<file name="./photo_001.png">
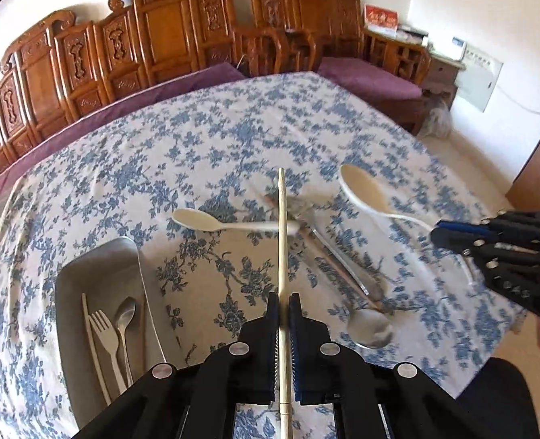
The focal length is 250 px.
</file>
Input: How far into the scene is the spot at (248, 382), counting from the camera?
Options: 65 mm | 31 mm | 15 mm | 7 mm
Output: 65 mm
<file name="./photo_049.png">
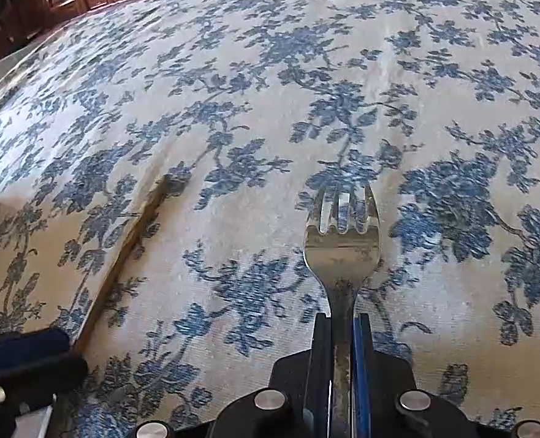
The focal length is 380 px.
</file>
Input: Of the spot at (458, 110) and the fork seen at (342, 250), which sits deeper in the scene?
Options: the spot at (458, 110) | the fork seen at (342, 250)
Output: the spot at (458, 110)
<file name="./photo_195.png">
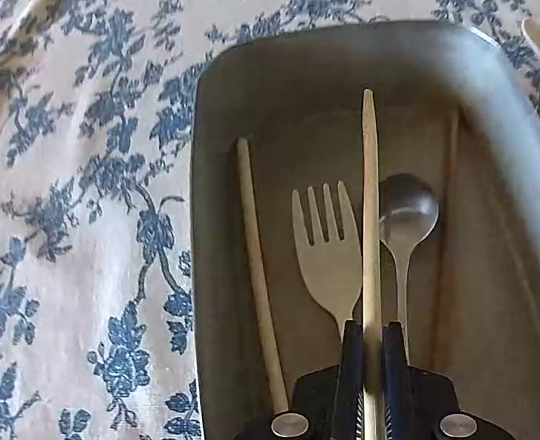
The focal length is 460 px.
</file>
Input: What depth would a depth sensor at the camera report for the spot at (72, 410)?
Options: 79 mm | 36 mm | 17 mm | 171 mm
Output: 171 mm
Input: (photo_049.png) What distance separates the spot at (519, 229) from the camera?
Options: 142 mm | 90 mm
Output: 142 mm
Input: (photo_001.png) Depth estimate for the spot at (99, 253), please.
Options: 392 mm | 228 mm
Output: 228 mm
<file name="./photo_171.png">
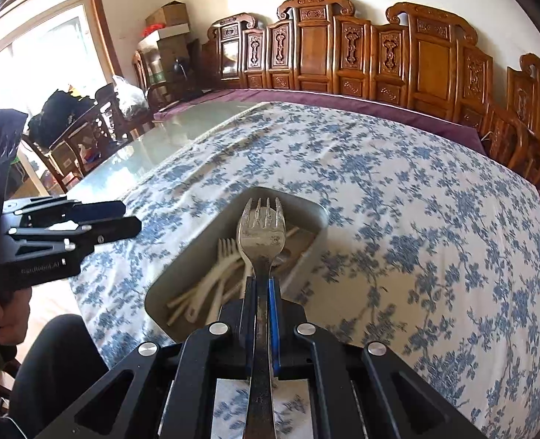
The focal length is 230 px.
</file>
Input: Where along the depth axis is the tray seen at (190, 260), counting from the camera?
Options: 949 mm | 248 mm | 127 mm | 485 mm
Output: 248 mm
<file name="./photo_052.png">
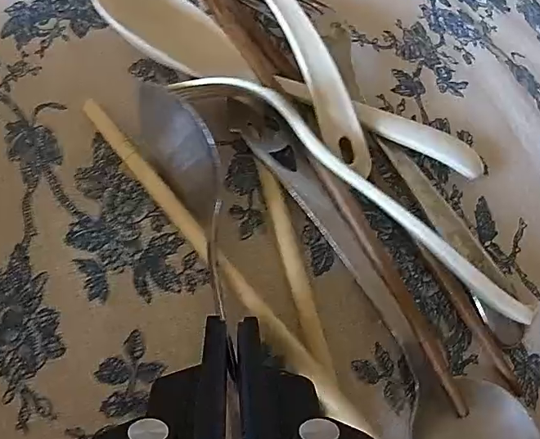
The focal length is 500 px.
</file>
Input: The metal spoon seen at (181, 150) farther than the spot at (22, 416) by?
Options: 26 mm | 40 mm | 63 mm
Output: 40 mm
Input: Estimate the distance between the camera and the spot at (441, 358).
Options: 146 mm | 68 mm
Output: 146 mm
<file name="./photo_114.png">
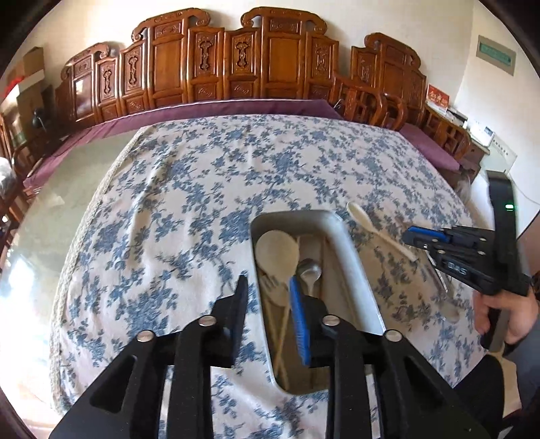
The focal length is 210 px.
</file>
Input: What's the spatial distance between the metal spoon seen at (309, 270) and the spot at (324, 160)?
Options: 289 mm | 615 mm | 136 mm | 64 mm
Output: 289 mm
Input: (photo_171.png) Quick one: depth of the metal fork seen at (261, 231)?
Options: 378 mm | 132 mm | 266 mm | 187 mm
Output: 132 mm
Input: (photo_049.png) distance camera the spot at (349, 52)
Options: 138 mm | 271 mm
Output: 271 mm
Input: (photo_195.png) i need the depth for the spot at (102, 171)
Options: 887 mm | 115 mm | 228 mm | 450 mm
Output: 228 mm
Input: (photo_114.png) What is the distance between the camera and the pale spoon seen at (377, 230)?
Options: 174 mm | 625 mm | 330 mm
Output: 330 mm
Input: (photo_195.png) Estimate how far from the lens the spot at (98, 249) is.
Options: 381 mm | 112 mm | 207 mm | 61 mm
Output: 207 mm
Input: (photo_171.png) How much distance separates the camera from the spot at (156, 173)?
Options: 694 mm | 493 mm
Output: 493 mm
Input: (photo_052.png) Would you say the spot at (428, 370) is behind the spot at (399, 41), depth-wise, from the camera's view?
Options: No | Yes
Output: No
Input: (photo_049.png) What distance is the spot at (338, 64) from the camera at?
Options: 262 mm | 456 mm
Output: 262 mm
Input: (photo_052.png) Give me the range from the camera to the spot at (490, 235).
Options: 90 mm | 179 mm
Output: 179 mm
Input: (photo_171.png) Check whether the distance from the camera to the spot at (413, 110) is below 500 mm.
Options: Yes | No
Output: No
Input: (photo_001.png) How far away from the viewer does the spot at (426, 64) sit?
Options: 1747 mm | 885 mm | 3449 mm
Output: 885 mm
